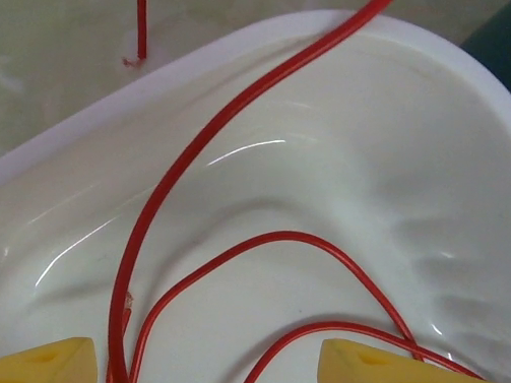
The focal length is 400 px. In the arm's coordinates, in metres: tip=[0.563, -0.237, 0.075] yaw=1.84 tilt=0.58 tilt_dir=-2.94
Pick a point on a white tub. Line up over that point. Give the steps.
White tub: at (388, 150)
Where the gripper would land: (201, 300)
Offset right in the image ≈ 0.056 m
Offset up in the image ≈ 0.050 m
Image right, in the arm's axes = (cos(yaw), sin(yaw)) = (cos(1.84), sin(1.84)) = (-0.266, 0.964)
Image up, in the arm's axes = (-sin(yaw), cos(yaw)) = (-0.964, -0.266)
Move = offset right · image right + offset up · image up = 0.056 · (-0.266, 0.964) + 0.050 · (-0.964, -0.266) = (-0.063, 0.041) m
Goal = tip + move = (0.563, -0.237) + (-0.063, 0.041) = (0.500, -0.196) m
Distance to move = √((-0.063)² + 0.041²) = 0.075 m
Already lined up (within 0.02 m)? 0.075 ≥ 0.02, so no
